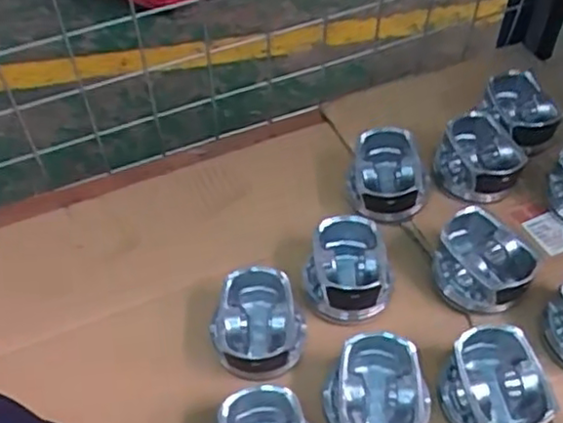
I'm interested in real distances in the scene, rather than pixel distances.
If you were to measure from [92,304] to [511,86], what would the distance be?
448 millimetres

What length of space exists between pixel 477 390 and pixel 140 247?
11.98 inches

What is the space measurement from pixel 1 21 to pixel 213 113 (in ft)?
1.541

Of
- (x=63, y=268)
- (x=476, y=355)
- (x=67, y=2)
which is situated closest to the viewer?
(x=476, y=355)

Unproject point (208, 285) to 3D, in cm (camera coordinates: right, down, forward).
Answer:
(-6.5, 6.6, 57.8)

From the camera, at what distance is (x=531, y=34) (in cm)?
73.6

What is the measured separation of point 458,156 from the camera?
0.607 metres

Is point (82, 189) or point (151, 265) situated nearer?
point (151, 265)

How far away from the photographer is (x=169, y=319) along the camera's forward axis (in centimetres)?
55.8

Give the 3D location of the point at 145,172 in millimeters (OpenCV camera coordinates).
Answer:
(-140, -40, 670)

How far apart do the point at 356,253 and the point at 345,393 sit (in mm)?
140

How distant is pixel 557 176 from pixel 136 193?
0.387 metres

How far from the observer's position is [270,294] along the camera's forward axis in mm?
533

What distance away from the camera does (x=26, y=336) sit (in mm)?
528

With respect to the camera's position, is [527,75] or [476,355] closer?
[476,355]

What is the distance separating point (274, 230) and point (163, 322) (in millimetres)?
136

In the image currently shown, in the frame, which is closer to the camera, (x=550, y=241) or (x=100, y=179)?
(x=550, y=241)

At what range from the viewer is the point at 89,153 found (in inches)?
37.83

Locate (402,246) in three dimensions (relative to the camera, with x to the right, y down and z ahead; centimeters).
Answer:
(10.5, 3.1, 57.9)

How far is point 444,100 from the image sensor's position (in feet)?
2.456

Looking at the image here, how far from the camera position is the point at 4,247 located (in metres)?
0.583

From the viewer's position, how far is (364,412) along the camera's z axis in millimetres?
473

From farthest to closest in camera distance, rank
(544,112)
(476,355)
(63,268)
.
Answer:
1. (544,112)
2. (63,268)
3. (476,355)
